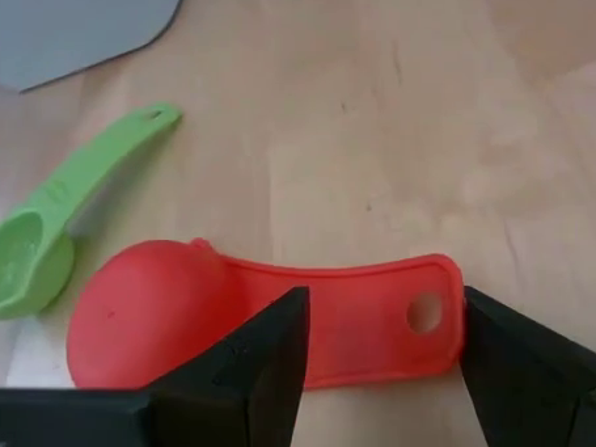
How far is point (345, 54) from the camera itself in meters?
0.166

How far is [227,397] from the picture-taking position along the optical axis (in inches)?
2.20

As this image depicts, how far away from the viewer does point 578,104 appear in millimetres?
109

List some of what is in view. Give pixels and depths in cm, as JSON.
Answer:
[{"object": "red cup", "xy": [153, 313], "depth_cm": 12.2}]

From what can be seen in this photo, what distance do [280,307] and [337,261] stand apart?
0.043 m

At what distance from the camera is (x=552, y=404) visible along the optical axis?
60 millimetres

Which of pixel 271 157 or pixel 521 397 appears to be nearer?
pixel 521 397

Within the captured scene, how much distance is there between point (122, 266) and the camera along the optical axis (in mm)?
134

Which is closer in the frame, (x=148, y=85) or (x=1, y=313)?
(x=1, y=313)

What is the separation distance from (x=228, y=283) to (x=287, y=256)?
0.069ft

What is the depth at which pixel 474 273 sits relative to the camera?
0.351 ft

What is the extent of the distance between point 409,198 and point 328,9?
10.5cm

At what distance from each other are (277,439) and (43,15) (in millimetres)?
288

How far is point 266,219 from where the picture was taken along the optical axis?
0.154 m

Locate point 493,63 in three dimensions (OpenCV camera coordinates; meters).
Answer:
(0.062, -0.051, 0.129)

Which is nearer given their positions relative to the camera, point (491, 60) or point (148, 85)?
point (491, 60)

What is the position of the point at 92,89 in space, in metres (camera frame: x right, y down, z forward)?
(-0.125, -0.082, 0.272)

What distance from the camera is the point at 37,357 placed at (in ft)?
0.631
